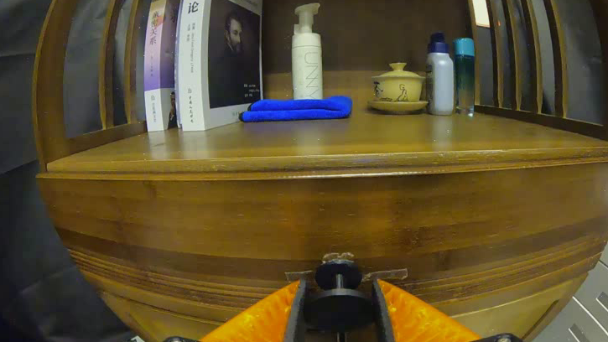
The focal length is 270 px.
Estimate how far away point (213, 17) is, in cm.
25.3
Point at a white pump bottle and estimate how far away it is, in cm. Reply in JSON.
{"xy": [308, 56], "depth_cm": 35.1}
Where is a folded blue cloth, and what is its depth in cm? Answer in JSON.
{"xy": [298, 109], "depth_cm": 33.0}
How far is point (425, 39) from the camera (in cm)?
44.3
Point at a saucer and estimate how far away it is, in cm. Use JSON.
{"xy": [398, 109], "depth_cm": 36.2}
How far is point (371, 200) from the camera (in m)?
0.14
